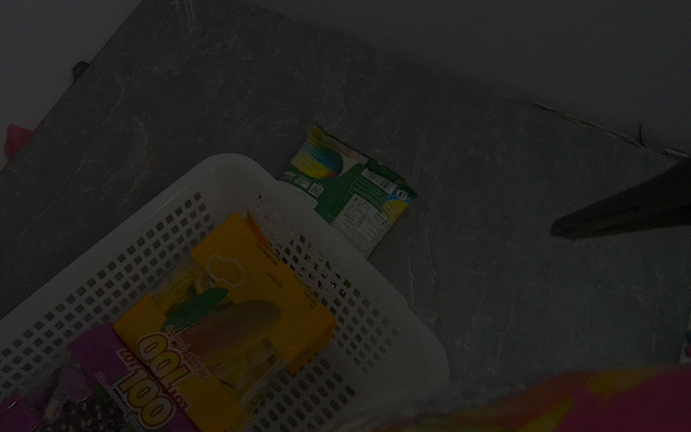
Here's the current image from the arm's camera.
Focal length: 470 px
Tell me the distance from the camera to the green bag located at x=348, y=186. About 0.511 m.
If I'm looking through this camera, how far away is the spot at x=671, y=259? 0.545 m or so.
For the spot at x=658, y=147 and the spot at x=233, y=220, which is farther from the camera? Probably the spot at x=658, y=147.
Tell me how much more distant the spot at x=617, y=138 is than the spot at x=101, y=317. 0.239 m, approximately.
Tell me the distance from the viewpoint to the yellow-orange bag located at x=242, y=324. The camera is 0.370 m from the yellow-orange bag located at x=242, y=324.
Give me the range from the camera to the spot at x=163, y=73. 0.595 m or so.
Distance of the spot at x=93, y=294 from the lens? Maybe 0.358 m.
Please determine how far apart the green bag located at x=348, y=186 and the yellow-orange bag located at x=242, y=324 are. Around 0.195 m, point to point.
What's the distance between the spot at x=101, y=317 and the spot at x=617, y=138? Just about 0.574 m.
